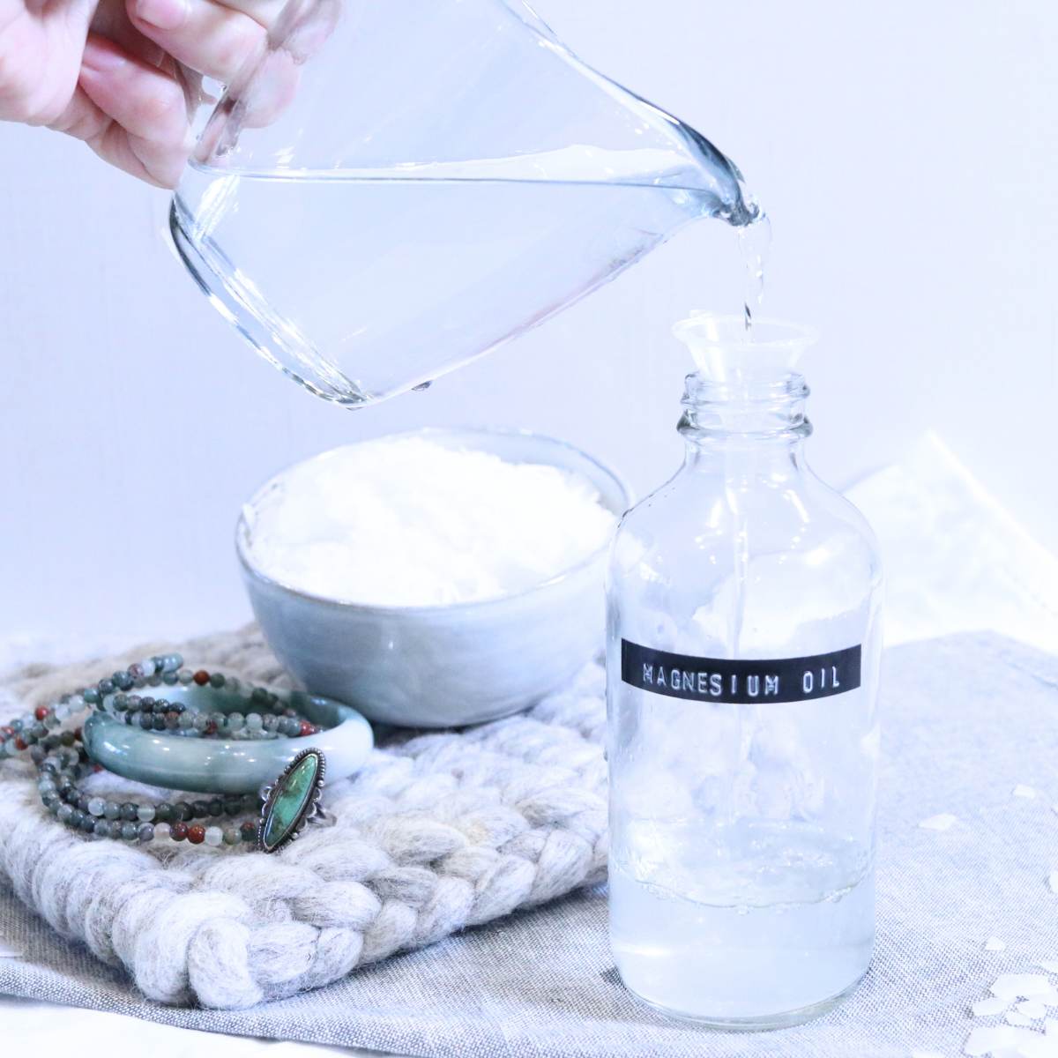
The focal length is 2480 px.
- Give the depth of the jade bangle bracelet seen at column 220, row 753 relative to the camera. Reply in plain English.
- 66.5 cm from the camera.
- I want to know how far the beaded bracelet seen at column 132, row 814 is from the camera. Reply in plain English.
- The depth is 66.1 cm.
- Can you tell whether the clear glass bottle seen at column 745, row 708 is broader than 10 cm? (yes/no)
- No
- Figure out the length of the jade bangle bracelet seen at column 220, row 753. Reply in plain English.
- About 7.7 cm, I think.
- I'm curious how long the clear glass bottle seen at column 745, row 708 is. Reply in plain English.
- around 16.9 cm
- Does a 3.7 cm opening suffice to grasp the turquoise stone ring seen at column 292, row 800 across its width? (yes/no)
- Yes
